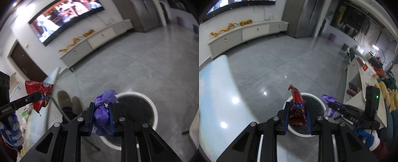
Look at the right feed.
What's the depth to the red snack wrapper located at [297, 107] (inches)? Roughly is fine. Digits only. 4
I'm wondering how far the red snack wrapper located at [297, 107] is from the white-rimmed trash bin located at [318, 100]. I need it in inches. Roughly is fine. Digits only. 14
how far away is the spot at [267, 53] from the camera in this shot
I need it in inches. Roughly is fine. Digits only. 40
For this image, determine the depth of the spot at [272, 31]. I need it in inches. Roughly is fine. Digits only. 52
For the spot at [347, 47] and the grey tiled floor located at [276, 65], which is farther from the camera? spot at [347, 47]
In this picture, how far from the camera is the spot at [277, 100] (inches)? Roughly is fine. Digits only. 25
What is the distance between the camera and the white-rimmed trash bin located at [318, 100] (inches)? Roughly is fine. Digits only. 17
